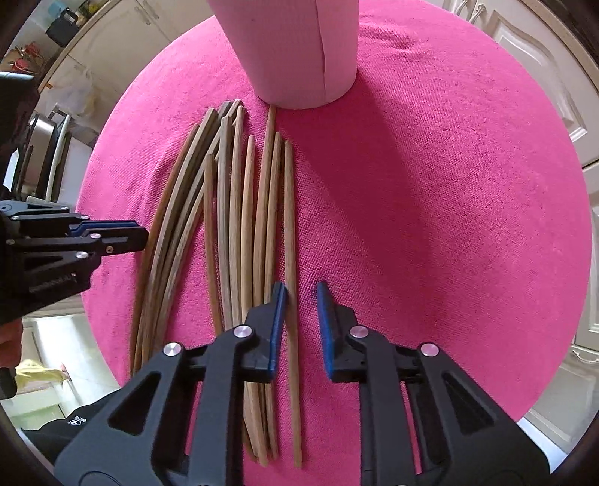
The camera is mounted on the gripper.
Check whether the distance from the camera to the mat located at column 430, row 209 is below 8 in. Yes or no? yes
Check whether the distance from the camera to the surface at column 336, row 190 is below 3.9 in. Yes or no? no
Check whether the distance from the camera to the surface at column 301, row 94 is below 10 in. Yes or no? yes
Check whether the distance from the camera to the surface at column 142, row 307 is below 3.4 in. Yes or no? no
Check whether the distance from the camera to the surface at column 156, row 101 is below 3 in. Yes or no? no
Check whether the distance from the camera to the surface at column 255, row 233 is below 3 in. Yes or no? no
